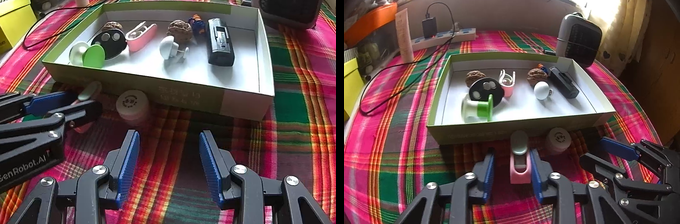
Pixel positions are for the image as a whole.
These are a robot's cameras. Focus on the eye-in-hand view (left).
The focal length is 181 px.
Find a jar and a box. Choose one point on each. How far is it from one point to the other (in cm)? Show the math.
Jar: pixel (133, 105), depth ≈ 14.3 cm
Box: pixel (198, 98), depth ≈ 13.8 cm
Offset in the image plane ≈ 5.1 cm
Depth offset = 14.3 − 13.8 = 0.5 cm
Distance = √(offset in the image plane² + depth offset²) = √(5.1² + 0.5²) = 5.1 cm
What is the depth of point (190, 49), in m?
0.207
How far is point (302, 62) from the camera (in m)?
0.174
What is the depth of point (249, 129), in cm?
13.4
